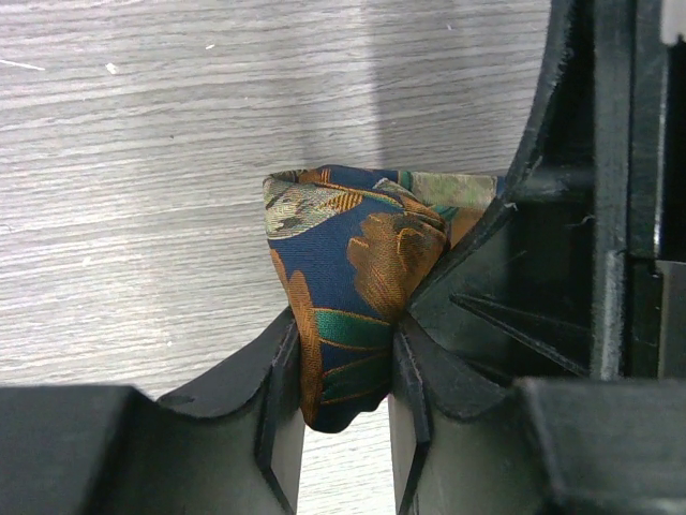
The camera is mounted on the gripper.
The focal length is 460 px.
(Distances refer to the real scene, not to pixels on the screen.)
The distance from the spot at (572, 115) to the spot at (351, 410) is 0.081 m.
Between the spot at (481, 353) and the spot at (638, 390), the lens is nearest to the spot at (638, 390).
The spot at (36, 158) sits 0.173 m from the camera.
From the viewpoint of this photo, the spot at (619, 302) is 0.083 m away.
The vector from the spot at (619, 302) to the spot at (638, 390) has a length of 0.057 m.
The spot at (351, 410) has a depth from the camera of 0.113 m.
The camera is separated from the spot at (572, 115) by 0.085 m.
